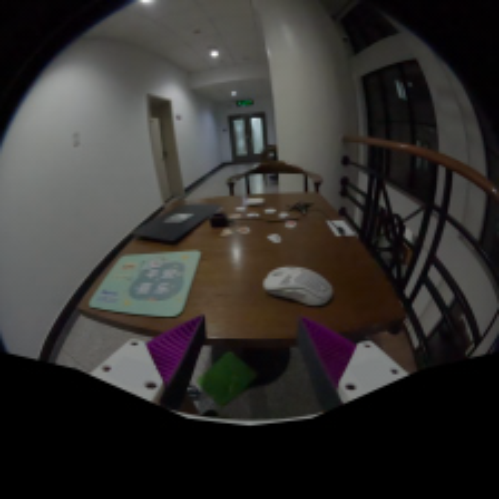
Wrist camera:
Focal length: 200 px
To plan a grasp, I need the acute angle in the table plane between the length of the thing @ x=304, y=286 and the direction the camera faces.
61 deg
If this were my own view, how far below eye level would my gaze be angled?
32 deg
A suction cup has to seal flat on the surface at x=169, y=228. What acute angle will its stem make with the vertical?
1 deg
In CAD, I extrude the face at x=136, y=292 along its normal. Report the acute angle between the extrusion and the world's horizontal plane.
90 deg
